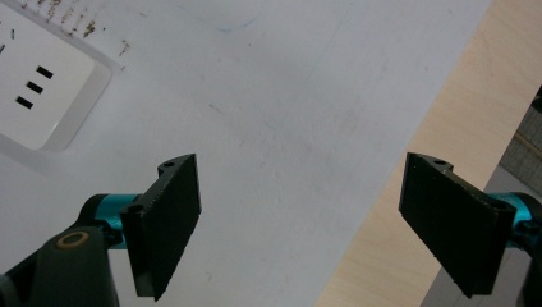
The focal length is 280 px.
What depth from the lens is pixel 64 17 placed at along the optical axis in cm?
24.1

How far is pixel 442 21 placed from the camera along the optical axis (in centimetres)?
28.4

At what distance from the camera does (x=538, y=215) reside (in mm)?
71

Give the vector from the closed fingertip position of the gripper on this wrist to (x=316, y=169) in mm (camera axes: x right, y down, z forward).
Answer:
(36, 9, 158)

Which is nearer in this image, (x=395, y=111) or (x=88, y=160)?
(x=88, y=160)

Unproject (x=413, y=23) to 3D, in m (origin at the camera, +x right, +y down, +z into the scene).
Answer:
(0.145, -0.132, 0.281)

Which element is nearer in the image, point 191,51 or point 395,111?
point 191,51

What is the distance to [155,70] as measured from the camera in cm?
25.1

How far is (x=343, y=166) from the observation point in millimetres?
273

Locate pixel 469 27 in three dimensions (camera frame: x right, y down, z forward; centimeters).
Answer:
(20.8, -13.1, 28.8)

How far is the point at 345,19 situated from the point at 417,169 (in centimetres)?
22.2

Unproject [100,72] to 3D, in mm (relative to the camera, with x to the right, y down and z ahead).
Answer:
(-140, -67, 227)

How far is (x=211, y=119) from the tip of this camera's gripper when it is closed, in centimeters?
16.3

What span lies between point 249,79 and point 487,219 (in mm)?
224

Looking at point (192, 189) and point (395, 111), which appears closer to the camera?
point (192, 189)

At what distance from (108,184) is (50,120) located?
0.068 meters

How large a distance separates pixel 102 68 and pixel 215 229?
17.0 centimetres

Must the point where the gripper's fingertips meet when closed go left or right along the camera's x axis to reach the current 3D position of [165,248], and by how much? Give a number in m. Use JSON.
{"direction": "left", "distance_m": 0.038}

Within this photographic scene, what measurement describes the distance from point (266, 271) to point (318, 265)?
5.2 cm

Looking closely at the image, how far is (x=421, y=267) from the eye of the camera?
0.300 m

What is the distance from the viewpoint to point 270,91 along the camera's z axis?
26.4 cm

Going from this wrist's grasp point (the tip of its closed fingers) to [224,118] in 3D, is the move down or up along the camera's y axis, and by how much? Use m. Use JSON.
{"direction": "up", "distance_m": 0.039}

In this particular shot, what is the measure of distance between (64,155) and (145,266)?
0.231 meters

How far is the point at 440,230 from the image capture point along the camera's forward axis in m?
0.085

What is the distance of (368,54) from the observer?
0.275 m
